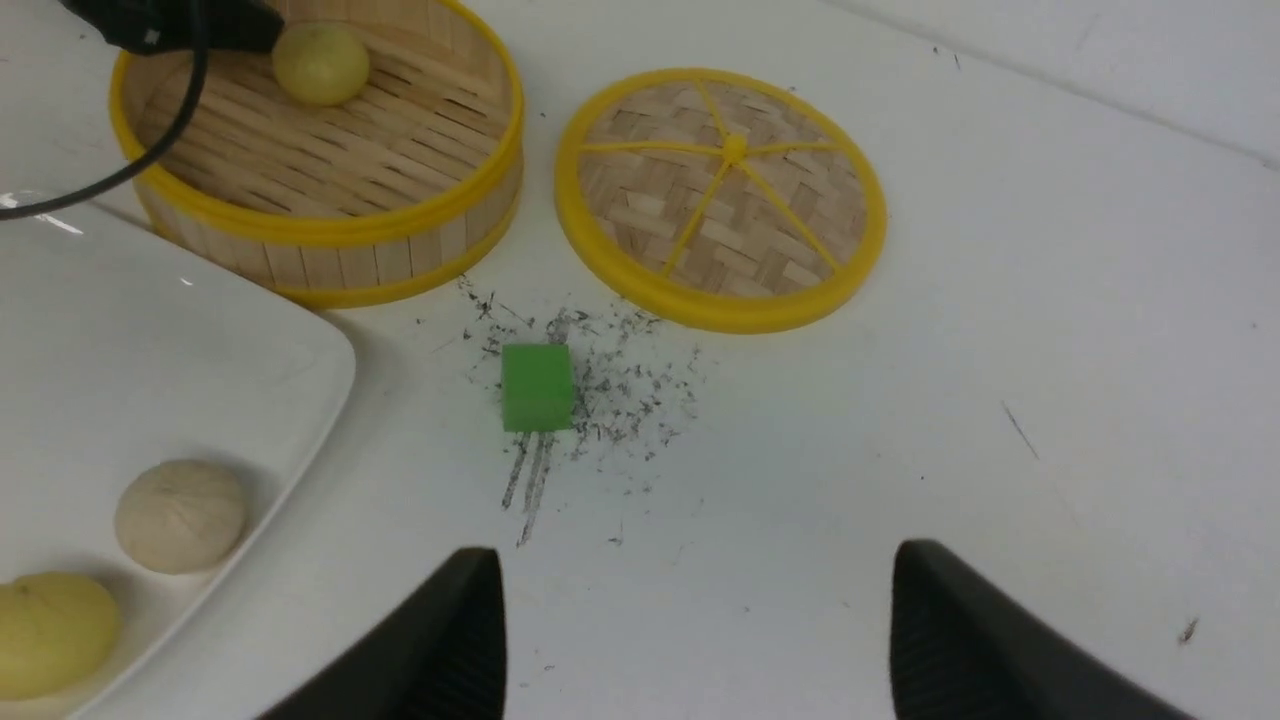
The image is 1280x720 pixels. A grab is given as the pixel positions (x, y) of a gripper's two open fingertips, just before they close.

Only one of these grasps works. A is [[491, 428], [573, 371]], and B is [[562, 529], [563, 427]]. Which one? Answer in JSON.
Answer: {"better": "A", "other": "finger_hits_object"}

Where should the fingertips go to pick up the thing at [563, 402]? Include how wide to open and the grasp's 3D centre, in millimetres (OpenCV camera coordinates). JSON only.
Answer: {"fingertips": [[480, 400], [587, 397]], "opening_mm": 57, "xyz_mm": [-68, 12, 488]}

